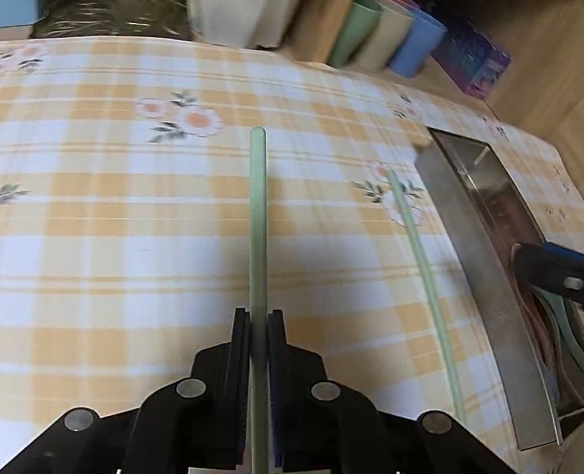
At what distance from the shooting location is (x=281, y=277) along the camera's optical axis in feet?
0.691

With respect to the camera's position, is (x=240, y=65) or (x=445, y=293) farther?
(x=240, y=65)

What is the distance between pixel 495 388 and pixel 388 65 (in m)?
0.483

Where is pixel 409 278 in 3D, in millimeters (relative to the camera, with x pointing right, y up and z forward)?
(83, -29, 245)

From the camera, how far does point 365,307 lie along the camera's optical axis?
0.717 ft

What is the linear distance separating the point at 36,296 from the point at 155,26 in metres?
0.377

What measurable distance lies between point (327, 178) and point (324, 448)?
0.739 ft

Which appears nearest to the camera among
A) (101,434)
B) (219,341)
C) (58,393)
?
(101,434)

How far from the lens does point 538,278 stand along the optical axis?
0.143 metres

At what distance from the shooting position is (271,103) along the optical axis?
30.7cm

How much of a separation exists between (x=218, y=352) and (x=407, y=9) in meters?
0.556

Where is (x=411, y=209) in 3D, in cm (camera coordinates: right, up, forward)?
(9.9, 2.2, 28.9)

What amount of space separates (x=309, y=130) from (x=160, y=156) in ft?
0.432

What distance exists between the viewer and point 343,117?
13.14 inches

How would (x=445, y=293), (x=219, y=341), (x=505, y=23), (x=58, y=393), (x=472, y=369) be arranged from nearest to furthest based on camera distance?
(x=58, y=393) < (x=219, y=341) < (x=472, y=369) < (x=445, y=293) < (x=505, y=23)

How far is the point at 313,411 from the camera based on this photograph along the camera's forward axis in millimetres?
74

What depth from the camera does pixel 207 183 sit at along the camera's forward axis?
0.757ft

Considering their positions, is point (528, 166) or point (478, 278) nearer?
point (478, 278)

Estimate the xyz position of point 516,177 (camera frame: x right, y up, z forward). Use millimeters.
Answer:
(306, 76, 421)

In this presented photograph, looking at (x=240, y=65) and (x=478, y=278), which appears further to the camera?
(x=240, y=65)

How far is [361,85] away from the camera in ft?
1.268

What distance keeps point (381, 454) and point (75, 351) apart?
0.148 m

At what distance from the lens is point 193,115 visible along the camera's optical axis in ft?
0.870
